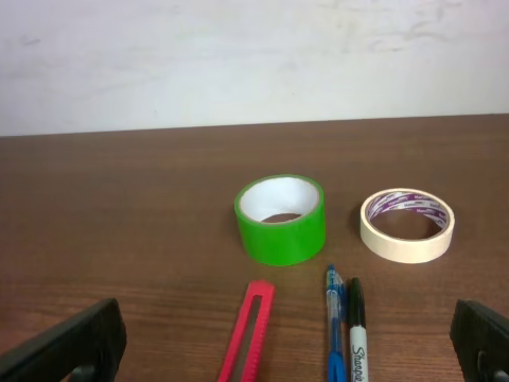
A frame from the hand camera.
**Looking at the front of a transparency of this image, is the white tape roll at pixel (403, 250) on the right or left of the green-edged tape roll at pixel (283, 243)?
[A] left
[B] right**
[B]

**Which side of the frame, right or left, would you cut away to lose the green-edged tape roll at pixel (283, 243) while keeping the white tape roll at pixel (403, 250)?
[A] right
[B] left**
[B]

